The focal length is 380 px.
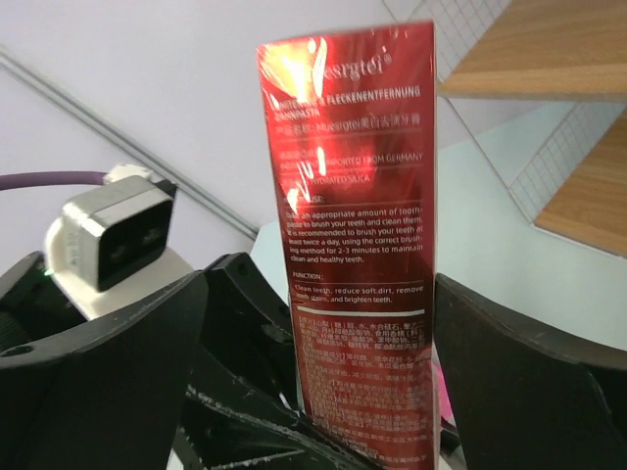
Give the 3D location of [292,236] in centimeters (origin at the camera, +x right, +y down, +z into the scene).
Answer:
(-0.9, 0.0, 14.2)

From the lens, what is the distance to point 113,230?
0.16 meters

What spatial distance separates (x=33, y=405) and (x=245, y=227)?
1.04m

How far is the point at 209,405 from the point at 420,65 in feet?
0.51

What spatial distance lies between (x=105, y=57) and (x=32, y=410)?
2.774 ft

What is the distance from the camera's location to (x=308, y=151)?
0.13 metres

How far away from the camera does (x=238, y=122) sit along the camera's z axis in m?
0.79

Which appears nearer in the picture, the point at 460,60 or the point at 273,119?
the point at 273,119

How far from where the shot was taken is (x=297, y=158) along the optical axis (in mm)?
131

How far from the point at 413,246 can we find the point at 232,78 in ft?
2.19

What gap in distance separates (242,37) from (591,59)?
531mm

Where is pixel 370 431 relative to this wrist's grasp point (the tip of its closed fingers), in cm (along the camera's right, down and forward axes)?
(2.3, 6.4, 1.0)

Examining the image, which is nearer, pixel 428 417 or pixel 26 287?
pixel 428 417

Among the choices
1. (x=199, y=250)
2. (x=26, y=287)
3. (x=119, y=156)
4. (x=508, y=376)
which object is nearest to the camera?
(x=508, y=376)

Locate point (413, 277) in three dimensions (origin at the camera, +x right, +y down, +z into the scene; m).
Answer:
(0.034, 0.014, 0.135)

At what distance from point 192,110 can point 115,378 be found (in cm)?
79.2

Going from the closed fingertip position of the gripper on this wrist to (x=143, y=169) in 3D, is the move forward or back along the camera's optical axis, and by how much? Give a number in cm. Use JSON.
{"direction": "forward", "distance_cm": 4.6}

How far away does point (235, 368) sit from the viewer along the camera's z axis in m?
0.21

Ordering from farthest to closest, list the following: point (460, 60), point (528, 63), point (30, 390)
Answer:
point (460, 60) > point (528, 63) > point (30, 390)

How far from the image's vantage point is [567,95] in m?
0.25

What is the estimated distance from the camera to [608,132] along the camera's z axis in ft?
1.57

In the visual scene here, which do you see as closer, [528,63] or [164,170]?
[528,63]

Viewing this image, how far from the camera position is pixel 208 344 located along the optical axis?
0.663 ft

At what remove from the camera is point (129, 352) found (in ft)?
0.30

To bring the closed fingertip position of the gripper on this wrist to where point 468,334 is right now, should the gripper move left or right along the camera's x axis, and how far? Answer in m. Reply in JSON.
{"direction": "right", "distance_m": 0.044}

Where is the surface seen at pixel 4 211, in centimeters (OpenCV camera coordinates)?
(-60.2, -5.1, 72.7)

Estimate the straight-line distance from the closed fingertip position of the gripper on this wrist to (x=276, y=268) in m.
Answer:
0.77
